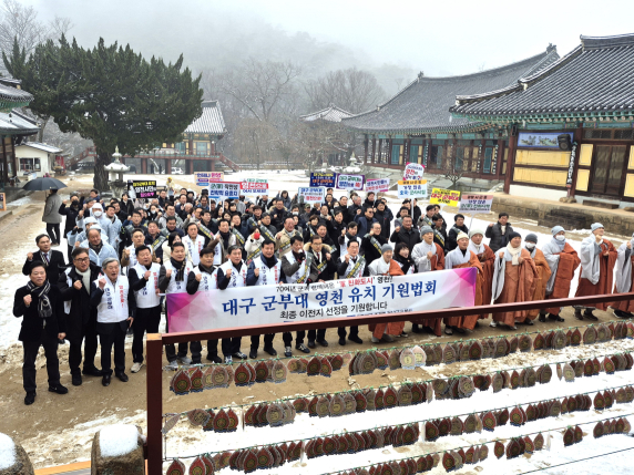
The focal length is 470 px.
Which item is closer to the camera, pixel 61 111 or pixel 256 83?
pixel 61 111

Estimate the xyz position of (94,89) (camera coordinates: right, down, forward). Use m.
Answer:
(-11.92, -7.97, 24.92)

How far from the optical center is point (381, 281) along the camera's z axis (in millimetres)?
6351

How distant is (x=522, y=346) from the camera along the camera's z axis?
393 cm

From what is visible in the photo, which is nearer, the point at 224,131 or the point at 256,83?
the point at 224,131

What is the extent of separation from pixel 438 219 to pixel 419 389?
7.02 meters

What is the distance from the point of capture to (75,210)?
11801 mm

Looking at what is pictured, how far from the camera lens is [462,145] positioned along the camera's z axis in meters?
30.9

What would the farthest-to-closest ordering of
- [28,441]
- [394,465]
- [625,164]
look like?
[625,164]
[28,441]
[394,465]

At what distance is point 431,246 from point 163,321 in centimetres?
491

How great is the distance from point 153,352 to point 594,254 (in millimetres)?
8447

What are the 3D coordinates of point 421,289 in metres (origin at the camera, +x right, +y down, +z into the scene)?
(1.52, 0.76, 6.77)

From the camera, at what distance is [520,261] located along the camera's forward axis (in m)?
7.98

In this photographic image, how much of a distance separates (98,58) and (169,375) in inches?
952

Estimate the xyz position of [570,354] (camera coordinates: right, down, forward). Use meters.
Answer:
(3.90, 1.81, 7.18)

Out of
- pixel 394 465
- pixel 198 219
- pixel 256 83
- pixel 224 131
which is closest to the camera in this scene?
pixel 394 465

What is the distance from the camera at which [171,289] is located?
6258 millimetres

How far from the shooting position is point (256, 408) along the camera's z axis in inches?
129

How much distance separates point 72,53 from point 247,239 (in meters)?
22.2

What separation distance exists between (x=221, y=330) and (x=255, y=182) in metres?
11.3

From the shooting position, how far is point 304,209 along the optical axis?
13.8 m

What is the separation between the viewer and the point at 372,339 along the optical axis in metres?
7.61

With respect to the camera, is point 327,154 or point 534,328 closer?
point 534,328
